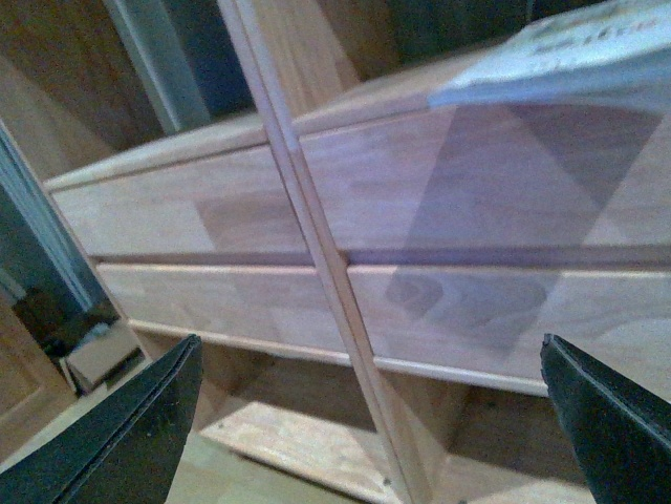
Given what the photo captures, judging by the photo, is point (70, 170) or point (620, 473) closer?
point (620, 473)

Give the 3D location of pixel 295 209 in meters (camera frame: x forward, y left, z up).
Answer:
(0.468, 0.045, 0.053)

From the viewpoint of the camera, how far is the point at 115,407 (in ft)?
0.240

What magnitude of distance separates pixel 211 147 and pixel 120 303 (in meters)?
0.548

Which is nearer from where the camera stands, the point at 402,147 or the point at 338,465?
the point at 402,147

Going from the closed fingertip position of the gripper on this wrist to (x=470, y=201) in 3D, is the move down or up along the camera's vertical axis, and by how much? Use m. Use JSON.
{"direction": "up", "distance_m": 0.071}

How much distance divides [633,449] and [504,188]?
29.3 centimetres

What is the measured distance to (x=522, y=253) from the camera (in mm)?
370

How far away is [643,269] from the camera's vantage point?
1.076 ft

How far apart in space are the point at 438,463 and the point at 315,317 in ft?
1.298

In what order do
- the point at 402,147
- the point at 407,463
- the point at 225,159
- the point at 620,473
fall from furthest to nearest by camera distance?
the point at 407,463
the point at 225,159
the point at 402,147
the point at 620,473

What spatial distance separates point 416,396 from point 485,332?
27.2 centimetres

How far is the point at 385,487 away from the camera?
753 mm

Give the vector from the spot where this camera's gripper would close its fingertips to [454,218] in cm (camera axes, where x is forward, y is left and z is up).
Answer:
(27.8, -10.0, 5.7)

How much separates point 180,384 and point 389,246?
36.2 cm

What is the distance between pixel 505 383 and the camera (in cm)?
45.0

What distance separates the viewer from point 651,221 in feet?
0.985

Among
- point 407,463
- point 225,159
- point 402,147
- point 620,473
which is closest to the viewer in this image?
point 620,473

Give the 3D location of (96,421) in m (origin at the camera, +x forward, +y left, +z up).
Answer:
(0.070, 0.040, -0.028)

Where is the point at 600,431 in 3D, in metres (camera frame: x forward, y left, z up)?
(0.082, -0.052, -0.034)

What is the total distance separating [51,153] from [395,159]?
2.311ft

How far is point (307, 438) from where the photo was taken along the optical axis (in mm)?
913

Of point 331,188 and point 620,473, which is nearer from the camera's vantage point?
point 620,473

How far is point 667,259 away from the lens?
1.033 ft

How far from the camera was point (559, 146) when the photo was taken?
0.302m

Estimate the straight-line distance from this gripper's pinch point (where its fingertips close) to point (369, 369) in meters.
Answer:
0.477

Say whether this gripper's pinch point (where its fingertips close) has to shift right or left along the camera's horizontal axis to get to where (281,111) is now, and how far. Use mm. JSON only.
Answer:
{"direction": "left", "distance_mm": 61}
